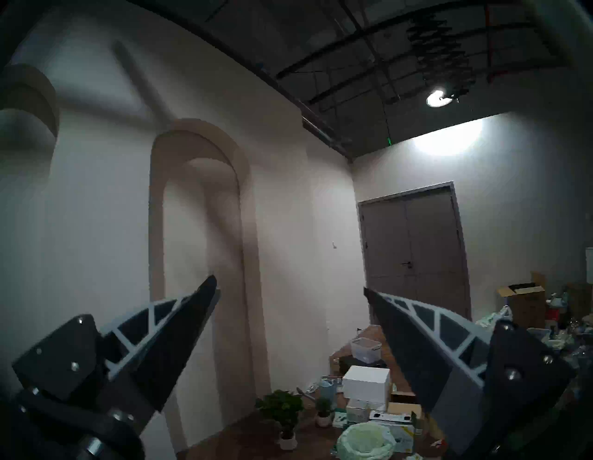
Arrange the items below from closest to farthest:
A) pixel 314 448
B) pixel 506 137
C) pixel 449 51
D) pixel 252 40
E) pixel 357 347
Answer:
pixel 314 448 < pixel 449 51 < pixel 357 347 < pixel 506 137 < pixel 252 40

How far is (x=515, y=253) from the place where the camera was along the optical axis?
2647 millimetres

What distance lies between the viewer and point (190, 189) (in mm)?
1560

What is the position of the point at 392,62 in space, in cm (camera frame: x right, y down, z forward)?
(140.0, -233.8, 282.1)

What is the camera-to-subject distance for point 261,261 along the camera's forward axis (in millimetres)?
1717

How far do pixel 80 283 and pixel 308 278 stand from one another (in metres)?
1.74

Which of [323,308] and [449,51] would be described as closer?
[449,51]

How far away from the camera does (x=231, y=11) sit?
2.70m

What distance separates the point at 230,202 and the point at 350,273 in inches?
89.92

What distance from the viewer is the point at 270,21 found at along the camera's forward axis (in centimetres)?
300.1

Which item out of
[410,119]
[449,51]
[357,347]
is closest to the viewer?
[449,51]

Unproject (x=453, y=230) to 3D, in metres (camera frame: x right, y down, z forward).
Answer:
(2.385, 0.021, 3.132)

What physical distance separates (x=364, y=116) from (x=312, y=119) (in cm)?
262.9

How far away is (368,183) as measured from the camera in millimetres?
4037

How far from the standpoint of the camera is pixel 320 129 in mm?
3318

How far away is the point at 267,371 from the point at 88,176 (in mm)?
1640

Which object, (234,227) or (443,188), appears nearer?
(234,227)

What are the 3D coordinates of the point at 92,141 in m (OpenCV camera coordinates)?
(-0.991, -0.435, 0.939)

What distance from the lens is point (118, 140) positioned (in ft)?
3.44

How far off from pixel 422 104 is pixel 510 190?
8.723 feet

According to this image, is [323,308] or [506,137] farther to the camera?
[506,137]

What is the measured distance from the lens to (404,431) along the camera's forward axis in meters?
1.01

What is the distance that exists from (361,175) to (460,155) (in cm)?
163.3
